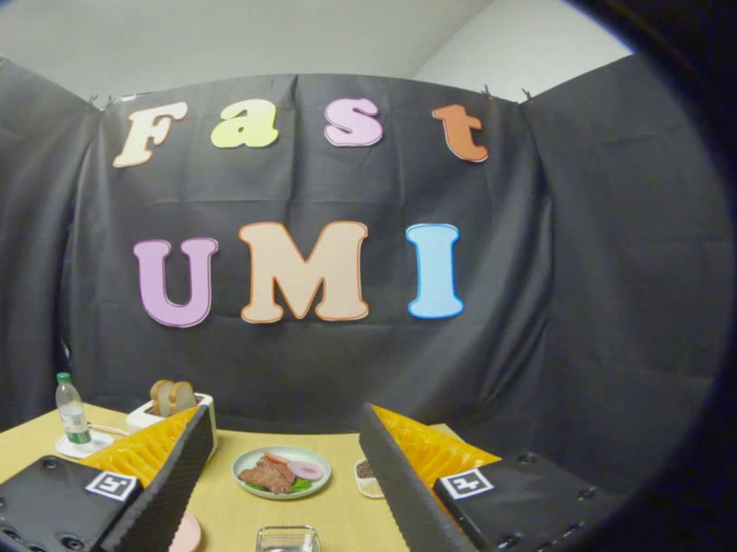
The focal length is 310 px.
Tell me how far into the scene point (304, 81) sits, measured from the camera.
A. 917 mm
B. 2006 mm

A. 917 mm

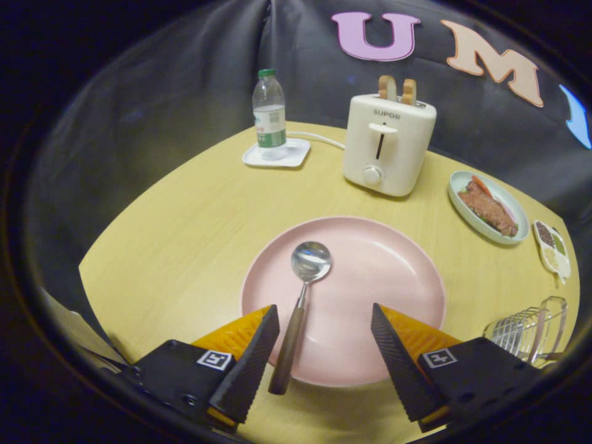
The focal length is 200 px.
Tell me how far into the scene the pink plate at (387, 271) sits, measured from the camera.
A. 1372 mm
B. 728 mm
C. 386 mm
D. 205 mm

D. 205 mm

